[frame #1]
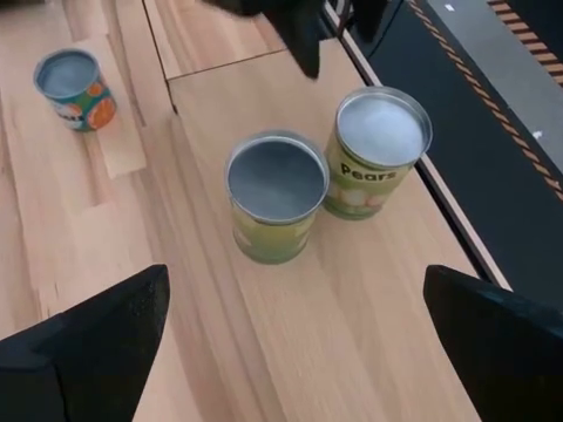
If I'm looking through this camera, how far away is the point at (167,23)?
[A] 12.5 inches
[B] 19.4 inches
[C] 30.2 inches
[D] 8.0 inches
[B] 19.4 inches
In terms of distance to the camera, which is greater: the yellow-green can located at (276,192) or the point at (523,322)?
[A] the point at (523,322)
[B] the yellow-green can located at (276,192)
[B] the yellow-green can located at (276,192)
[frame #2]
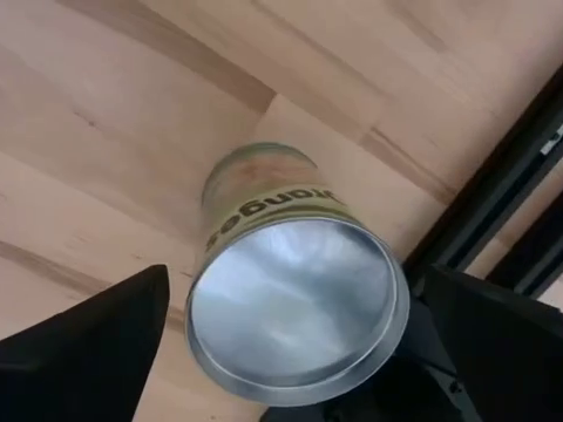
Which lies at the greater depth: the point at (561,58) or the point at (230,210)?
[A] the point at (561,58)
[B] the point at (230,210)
[A] the point at (561,58)
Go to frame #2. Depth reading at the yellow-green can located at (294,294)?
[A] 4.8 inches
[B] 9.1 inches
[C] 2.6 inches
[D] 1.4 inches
[A] 4.8 inches
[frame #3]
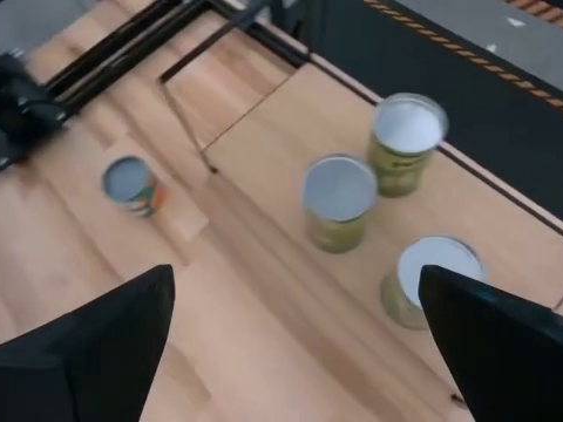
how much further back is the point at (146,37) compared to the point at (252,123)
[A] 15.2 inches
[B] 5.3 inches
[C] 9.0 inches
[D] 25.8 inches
[B] 5.3 inches
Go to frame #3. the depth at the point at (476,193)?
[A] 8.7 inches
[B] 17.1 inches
[B] 17.1 inches
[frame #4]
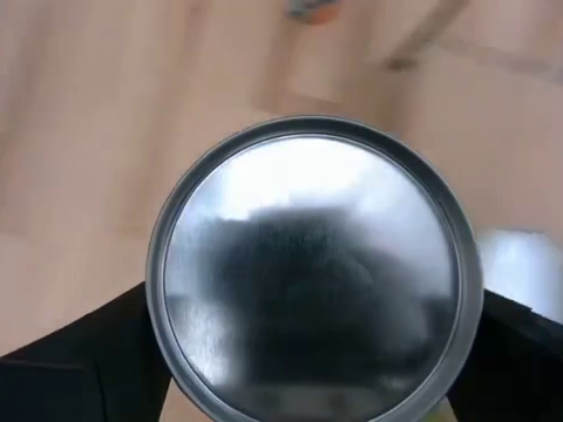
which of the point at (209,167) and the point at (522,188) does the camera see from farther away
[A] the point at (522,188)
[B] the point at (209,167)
[A] the point at (522,188)
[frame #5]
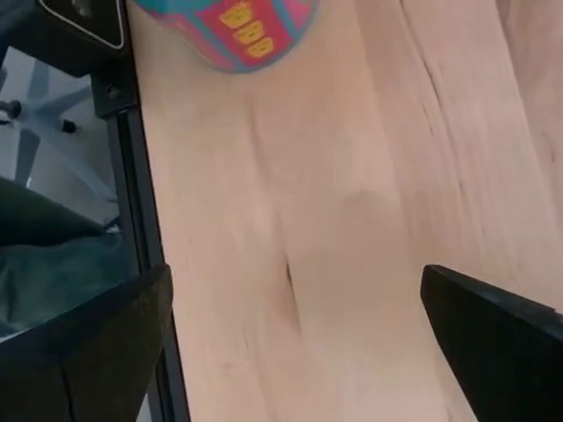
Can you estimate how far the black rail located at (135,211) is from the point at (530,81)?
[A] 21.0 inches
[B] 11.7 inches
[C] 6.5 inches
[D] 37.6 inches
[C] 6.5 inches
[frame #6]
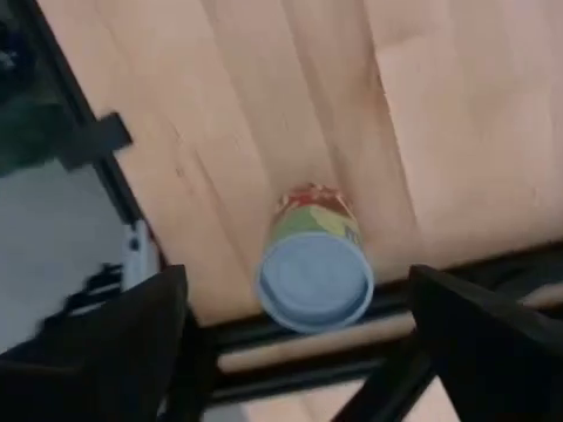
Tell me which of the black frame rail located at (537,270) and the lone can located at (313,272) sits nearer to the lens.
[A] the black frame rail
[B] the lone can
[B] the lone can
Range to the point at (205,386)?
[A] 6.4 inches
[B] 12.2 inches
[B] 12.2 inches
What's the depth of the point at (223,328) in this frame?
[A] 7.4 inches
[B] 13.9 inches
[B] 13.9 inches
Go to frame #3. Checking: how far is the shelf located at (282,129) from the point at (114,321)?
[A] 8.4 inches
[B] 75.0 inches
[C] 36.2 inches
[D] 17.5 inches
[D] 17.5 inches
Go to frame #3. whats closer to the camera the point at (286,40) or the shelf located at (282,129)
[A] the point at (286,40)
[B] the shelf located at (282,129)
[B] the shelf located at (282,129)
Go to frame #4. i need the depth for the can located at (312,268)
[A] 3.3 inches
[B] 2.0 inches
[A] 3.3 inches
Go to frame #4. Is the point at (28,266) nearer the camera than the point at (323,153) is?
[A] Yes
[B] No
[B] No
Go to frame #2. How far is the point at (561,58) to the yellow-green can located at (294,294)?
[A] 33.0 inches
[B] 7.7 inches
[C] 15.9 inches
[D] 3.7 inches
[B] 7.7 inches
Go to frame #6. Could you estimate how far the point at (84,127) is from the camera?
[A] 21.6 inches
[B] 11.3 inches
[B] 11.3 inches
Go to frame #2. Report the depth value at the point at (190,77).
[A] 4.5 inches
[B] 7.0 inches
[B] 7.0 inches
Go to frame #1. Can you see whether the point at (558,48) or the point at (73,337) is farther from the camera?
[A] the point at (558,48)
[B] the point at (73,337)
[A] the point at (558,48)
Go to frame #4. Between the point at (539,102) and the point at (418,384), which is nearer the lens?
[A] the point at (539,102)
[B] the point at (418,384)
[B] the point at (418,384)
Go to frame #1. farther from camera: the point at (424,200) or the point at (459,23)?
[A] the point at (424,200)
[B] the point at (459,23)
[B] the point at (459,23)
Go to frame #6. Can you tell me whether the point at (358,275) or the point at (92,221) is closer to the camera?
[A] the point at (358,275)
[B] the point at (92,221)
[A] the point at (358,275)
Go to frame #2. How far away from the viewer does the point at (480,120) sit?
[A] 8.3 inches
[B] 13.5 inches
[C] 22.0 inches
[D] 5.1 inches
[A] 8.3 inches
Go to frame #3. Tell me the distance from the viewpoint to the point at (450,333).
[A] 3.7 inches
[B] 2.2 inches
[A] 3.7 inches
